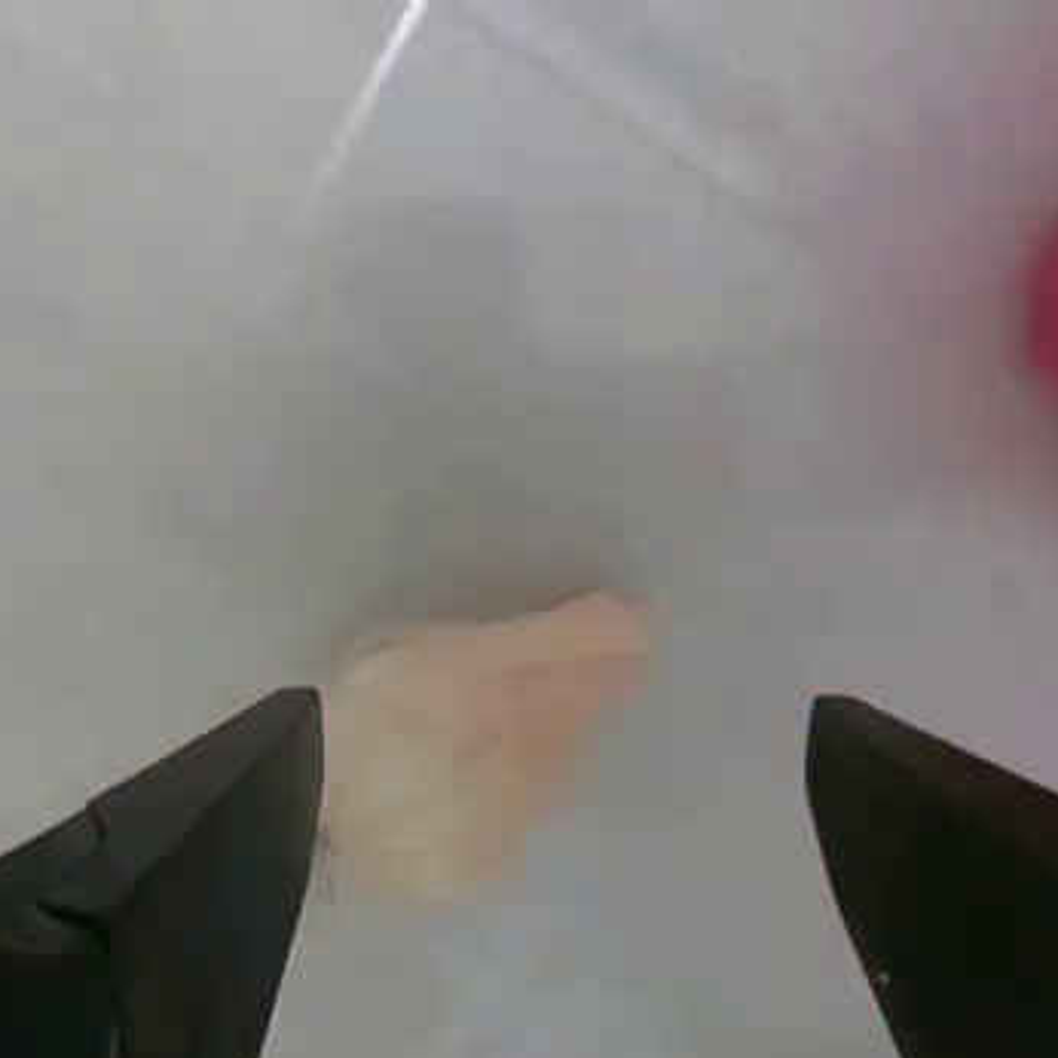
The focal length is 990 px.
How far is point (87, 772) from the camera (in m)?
0.185
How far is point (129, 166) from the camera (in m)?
0.157
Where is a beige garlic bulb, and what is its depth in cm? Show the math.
Location: (463, 735)
Edges: (468, 625), (511, 856)
Size in the image = sqrt((511 - 468)**2 + (856 - 625)**2) = 235 px
Physical size ~ 3.8 cm
Distance = focal length * physical size / size in the image = 990 * 3.8 / 235 = 16.0 cm
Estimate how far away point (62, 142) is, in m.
0.156
